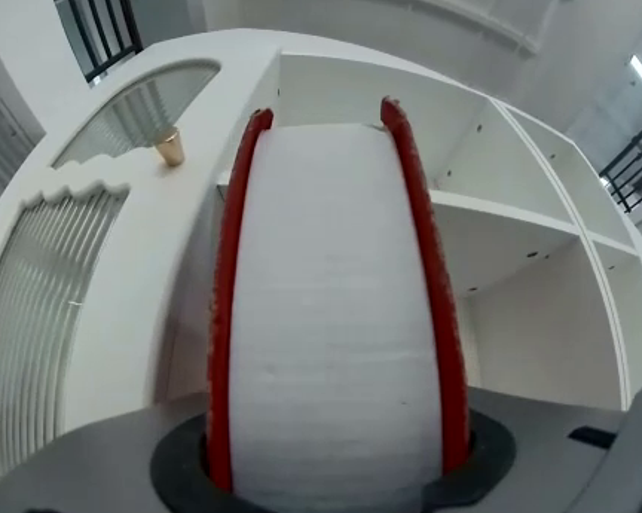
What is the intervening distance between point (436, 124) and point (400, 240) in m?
0.444

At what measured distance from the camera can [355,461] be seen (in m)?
0.057

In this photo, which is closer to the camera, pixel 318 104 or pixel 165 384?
pixel 165 384

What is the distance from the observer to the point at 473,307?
365 millimetres

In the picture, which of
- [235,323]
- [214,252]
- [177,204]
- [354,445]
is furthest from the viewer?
[214,252]

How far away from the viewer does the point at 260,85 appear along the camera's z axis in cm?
22.8

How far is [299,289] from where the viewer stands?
0.084 m

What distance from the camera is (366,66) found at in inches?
12.31

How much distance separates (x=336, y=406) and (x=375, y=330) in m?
0.030

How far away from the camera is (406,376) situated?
0.224 feet

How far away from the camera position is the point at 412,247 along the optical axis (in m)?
0.089

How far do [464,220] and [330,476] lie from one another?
0.665 ft

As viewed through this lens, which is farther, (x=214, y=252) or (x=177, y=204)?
(x=214, y=252)

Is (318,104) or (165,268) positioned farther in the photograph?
(318,104)

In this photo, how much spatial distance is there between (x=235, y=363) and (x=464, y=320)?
16.51 inches

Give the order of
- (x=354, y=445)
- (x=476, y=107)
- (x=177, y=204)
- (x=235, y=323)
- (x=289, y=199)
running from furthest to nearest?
1. (x=476, y=107)
2. (x=177, y=204)
3. (x=289, y=199)
4. (x=235, y=323)
5. (x=354, y=445)

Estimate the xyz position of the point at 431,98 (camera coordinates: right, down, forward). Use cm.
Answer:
(20.3, -29.8, 34.7)

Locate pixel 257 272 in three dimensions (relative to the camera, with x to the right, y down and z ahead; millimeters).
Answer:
(-25, 6, 88)

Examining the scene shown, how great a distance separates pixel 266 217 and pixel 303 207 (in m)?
0.017

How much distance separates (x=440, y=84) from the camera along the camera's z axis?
1.049 ft

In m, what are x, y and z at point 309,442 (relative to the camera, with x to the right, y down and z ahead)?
(-0.004, 0.061, 0.061)

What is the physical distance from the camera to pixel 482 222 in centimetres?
17.5

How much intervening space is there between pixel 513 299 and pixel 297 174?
36.4 centimetres
